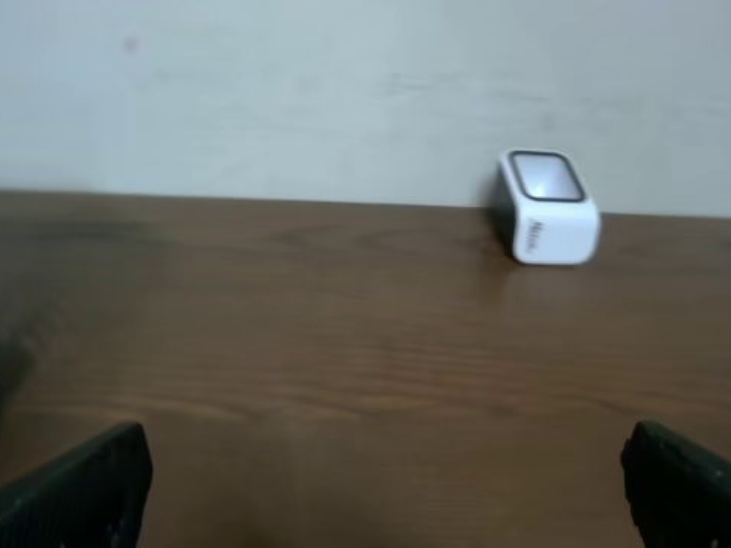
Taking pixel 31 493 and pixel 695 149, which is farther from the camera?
pixel 695 149

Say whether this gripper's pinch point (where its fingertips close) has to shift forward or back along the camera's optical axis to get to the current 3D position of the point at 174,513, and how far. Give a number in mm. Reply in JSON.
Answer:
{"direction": "forward", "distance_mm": 163}

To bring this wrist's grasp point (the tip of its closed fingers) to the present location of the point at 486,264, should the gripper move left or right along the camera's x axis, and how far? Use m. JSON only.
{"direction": "right", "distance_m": 0.122}

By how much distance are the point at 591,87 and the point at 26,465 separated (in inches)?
24.43

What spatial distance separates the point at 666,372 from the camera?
14.83 inches

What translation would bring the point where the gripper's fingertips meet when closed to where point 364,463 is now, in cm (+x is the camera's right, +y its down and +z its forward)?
(-0.3, 7.8, 19.7)

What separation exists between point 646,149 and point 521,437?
0.466 metres

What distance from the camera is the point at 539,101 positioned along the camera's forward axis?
56.4 centimetres

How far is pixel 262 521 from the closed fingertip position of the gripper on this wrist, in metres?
0.196

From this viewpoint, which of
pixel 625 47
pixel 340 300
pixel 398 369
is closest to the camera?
pixel 398 369

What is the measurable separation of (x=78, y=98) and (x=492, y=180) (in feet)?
1.550

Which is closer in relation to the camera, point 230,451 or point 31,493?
point 31,493

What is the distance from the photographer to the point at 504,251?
0.529 m

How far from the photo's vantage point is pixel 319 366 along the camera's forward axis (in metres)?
0.359

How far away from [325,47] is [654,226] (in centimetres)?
46.0

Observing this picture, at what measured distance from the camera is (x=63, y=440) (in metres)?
0.292

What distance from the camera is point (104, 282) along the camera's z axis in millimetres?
432

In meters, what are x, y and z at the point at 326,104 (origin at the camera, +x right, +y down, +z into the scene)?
(-0.043, -0.188, 0.549)

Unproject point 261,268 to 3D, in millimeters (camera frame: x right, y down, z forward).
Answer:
(-97, -5, 466)

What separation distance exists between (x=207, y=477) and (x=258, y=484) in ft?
0.094

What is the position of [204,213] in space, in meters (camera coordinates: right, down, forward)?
(-0.178, -0.067, 0.554)

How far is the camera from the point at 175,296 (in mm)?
422

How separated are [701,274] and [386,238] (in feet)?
1.123

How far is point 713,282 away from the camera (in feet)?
1.648

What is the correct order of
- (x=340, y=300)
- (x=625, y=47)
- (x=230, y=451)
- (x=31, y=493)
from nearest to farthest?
(x=31, y=493) → (x=230, y=451) → (x=340, y=300) → (x=625, y=47)

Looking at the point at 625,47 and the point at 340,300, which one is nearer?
the point at 340,300

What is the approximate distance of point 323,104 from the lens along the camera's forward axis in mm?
549
